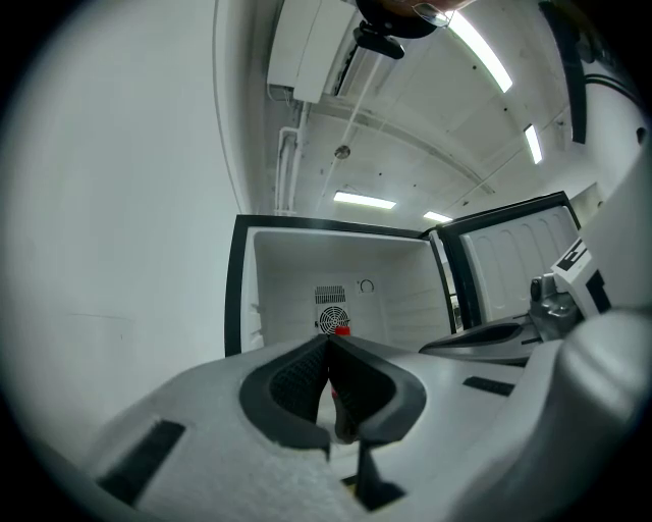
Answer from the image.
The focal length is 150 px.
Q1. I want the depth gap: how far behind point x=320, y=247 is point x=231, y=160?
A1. 60.1 cm

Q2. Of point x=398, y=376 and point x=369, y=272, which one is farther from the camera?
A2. Point x=369, y=272

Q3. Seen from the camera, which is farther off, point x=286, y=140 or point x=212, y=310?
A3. Point x=286, y=140

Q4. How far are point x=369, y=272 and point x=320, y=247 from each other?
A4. 25.3 cm

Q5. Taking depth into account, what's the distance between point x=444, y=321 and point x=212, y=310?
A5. 106.7 cm

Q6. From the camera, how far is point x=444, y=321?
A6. 26.6 cm

